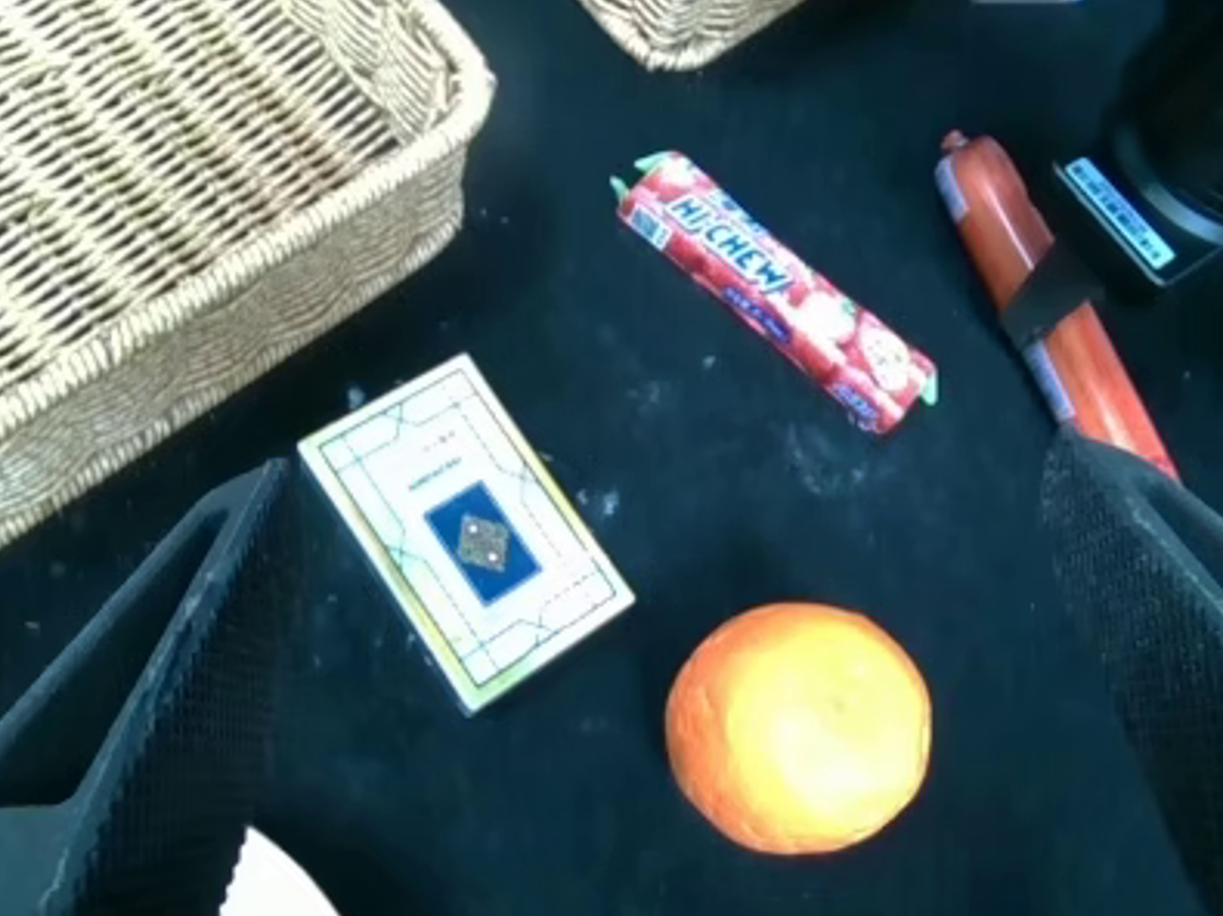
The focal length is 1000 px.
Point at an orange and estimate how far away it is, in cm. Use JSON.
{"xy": [800, 713], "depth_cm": 25.4}
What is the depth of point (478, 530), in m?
0.301
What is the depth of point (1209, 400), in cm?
40.3
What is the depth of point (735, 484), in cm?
34.1
